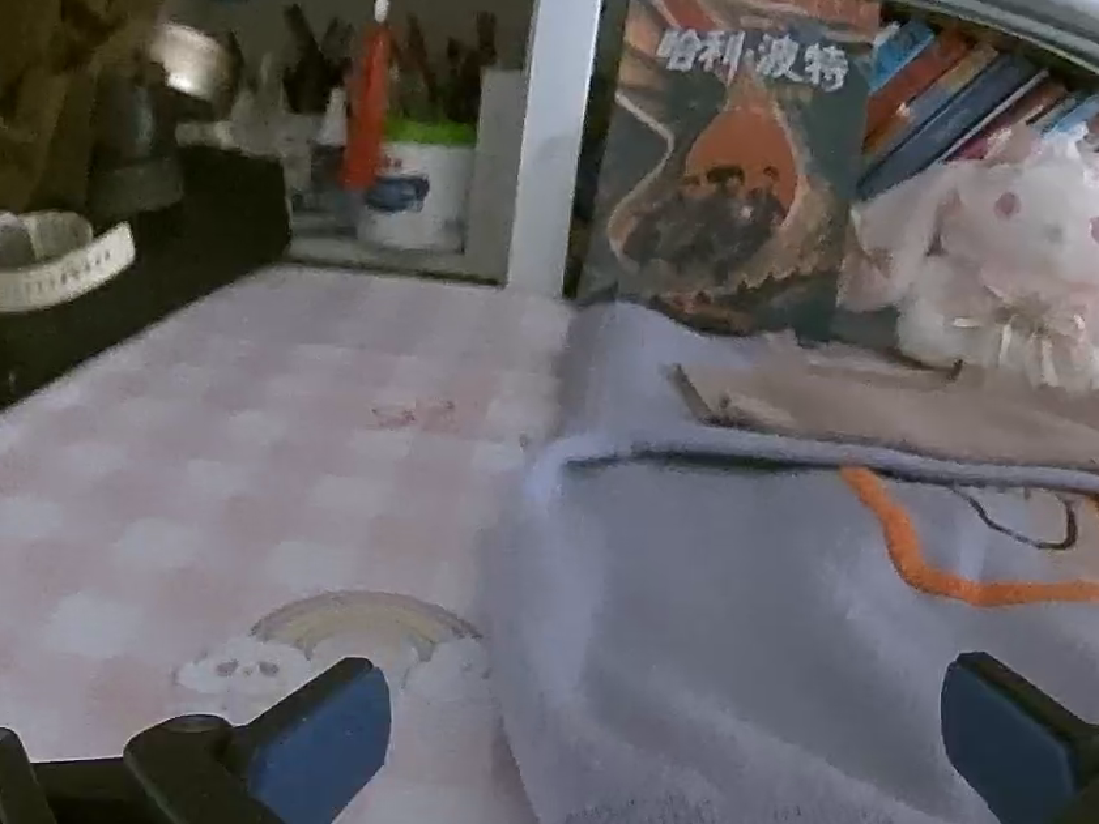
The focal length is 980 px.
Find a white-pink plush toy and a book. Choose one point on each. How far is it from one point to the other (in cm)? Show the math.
White-pink plush toy: at (1026, 260), depth ≈ 59.8 cm
Book: at (742, 89), depth ≈ 61.2 cm
Gap across the image ≈ 21.5 cm
Depth gap = 61.2 − 59.8 = 1.4 cm
Total distance = √(gap across the image² + depth gap²) = √(21.5² + 1.4²) = 21.5 cm
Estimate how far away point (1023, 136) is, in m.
0.61
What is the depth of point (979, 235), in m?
0.61
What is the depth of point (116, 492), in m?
0.31
